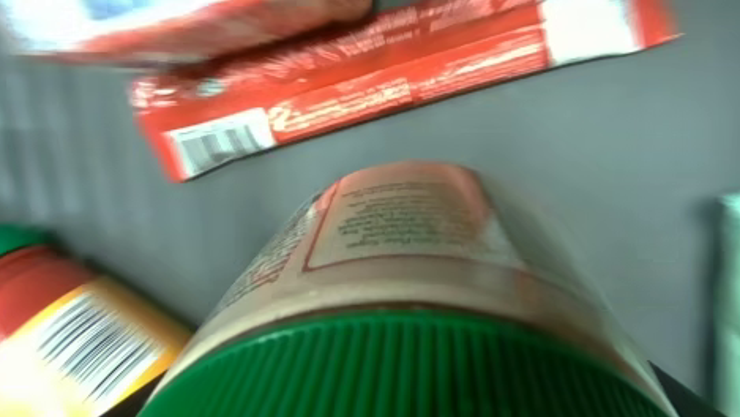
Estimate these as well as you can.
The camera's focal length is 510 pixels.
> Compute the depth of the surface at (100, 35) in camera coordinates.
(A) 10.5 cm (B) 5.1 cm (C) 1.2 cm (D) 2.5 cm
(A)
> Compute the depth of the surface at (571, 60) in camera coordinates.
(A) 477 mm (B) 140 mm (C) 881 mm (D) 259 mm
(B)
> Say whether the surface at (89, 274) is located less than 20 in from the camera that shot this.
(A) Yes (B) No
(A)
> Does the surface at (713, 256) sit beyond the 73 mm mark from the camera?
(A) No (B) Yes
(B)
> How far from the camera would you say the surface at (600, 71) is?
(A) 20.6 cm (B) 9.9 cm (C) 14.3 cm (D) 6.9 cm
(C)
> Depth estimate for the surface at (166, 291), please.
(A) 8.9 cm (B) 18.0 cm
(B)
